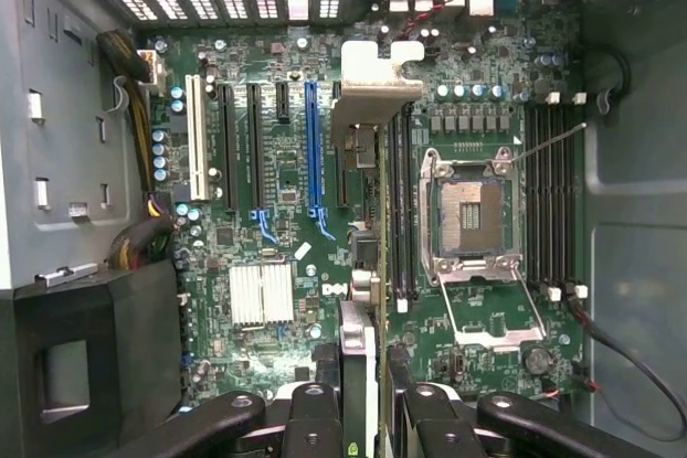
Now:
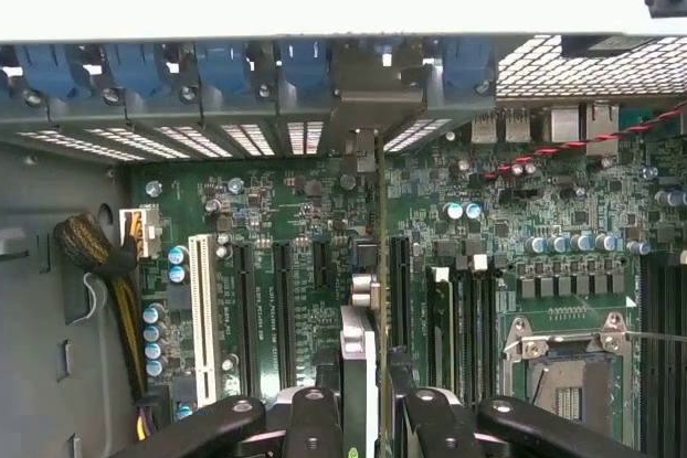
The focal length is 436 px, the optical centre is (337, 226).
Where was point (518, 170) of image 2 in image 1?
[425, 32]
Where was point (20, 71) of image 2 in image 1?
out of view
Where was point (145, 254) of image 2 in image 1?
[154, 83]
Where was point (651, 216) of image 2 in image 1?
[531, 76]
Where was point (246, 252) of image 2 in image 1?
[227, 89]
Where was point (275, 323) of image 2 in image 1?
[248, 147]
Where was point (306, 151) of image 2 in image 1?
[269, 14]
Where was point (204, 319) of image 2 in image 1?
[197, 138]
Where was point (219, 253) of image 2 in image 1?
[207, 89]
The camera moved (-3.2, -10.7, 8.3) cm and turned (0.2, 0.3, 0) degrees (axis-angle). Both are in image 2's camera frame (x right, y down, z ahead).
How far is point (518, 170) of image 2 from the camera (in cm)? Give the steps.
Same point in image 1: (425, 32)
Lens distortion: small
With the camera's turn undone = (425, 32) rotated by (-0.2, -0.3, 0) degrees = (422, 34)
Shift in y = 34 − 170 = -136 px
Pixels from centre = 34 − 226 = -192 px
Depth = (focal length × move down − pixels from centre × move ahead) ÷ shift = (436 × (-10.7) − (-192) × 8.3) ÷ (-136) = (-4665.2 − (-1593.6)) ÷ (-136) = -3071.6 ÷ (-136) = 22.6 cm
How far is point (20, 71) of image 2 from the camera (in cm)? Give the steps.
Same point in image 1: out of view, so can't triangulate
Depth ≈ 11.1 cm
